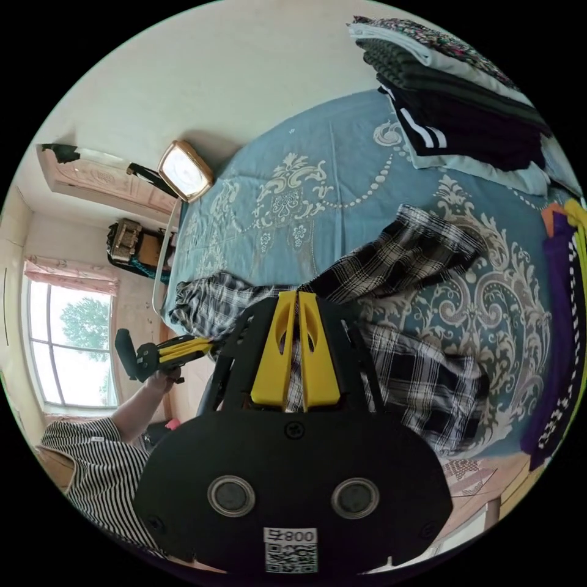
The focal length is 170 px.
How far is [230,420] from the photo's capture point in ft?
0.149

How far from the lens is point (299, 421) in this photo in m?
0.047

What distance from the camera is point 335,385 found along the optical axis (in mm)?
64

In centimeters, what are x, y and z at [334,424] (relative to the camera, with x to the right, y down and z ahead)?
(1.2, 4.1, 4.6)

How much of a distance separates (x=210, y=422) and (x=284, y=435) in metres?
0.025

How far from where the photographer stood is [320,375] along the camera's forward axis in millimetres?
69

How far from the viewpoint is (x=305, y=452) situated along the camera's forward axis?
0.128 feet

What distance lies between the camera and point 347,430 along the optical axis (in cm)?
4.4

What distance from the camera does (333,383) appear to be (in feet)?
0.214

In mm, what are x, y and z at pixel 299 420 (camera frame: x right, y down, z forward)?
(1, 40, 47)

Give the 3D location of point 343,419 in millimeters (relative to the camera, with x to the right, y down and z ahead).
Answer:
(16, 40, 47)

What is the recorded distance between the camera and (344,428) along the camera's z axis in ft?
0.146

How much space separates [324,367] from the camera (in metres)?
0.072
